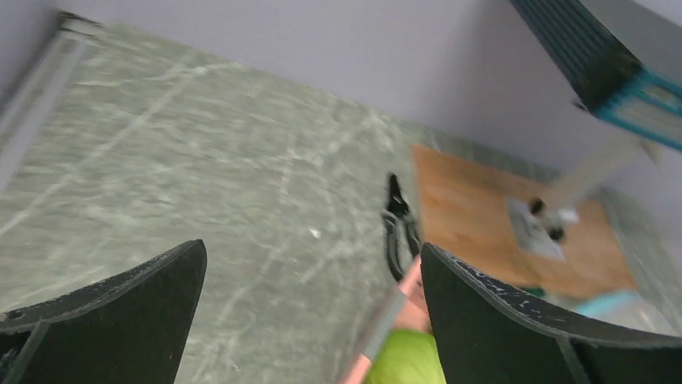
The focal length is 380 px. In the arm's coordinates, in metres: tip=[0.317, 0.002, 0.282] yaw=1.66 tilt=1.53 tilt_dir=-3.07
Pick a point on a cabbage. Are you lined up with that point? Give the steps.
Cabbage: at (403, 374)
Where the gripper would land if lowered straight down: (213, 382)
Error right in the picture ≈ 0.156 m
Error up in the picture ≈ 0.005 m
Picture right, in the arm's axes = (cos(yaw), sin(yaw)) = (cos(1.66), sin(1.66)) = (-0.089, 0.996)
Picture up, in the arm's axes = (-sin(yaw), cos(yaw)) = (-0.996, -0.089)
Move = error right · picture right + error up · picture up = 0.156 · (-0.089, 0.996) + 0.005 · (-0.996, -0.089) = (-0.019, 0.155) m
Goal = tip + move = (0.317, 0.002) + (-0.019, 0.155) = (0.298, 0.157) m
Length of the move = √((-0.019)² + 0.155²) = 0.156 m
Lined up (within 0.02 m)? 0.156 ≥ 0.02, so no
